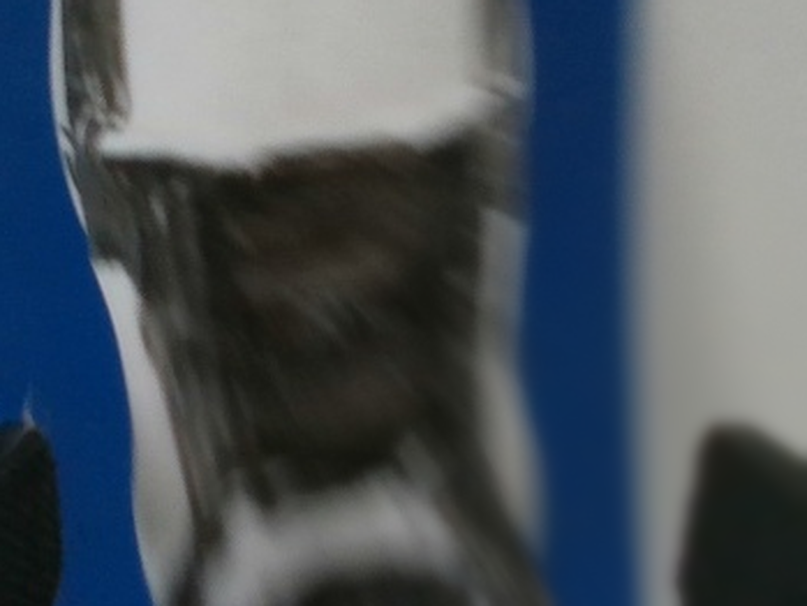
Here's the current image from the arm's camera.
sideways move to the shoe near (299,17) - left: 8 mm
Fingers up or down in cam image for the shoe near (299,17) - up
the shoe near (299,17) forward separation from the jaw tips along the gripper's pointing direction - 21 mm
